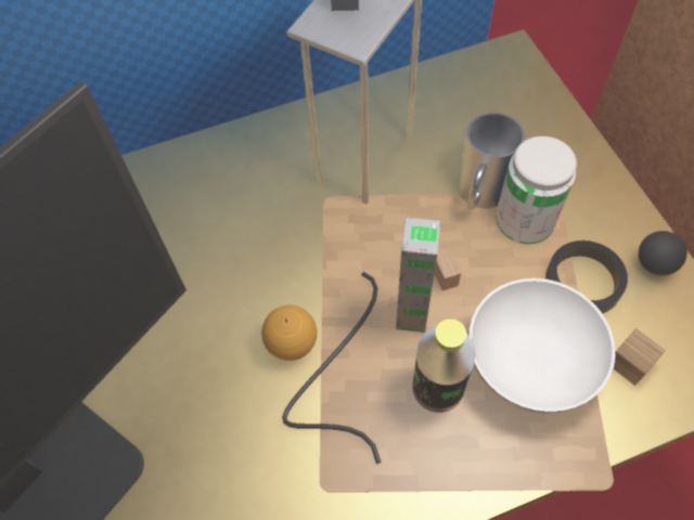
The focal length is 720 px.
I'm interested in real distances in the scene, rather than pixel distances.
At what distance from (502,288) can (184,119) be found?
2.058ft

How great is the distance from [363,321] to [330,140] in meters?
0.296

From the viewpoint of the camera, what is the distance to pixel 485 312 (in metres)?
0.852

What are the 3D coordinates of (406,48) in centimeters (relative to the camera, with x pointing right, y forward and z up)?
(10.3, 124.5, 36.8)

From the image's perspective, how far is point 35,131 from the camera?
0.530 m

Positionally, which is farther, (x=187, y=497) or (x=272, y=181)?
(x=272, y=181)

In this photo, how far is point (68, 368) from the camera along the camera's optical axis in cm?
72.5

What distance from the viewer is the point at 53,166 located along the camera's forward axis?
1.846 ft

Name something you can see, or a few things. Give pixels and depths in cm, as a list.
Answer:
- mug (484, 166): 89.2 cm
- bowl (541, 346): 86.9 cm
- bottle (442, 366): 73.3 cm
- block (637, 356): 82.1 cm

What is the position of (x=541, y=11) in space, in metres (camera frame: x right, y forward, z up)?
(0.573, 2.112, 0.733)

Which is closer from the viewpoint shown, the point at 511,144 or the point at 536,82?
the point at 511,144

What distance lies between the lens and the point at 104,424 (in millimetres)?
831

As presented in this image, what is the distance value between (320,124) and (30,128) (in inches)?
22.65

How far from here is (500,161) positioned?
0.887 m

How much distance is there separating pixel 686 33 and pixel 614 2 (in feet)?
3.617

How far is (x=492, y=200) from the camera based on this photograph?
96.1 centimetres

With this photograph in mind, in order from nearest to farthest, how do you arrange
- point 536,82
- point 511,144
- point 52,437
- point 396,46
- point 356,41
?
1. point 356,41
2. point 52,437
3. point 511,144
4. point 536,82
5. point 396,46

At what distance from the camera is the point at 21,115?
41.66 inches
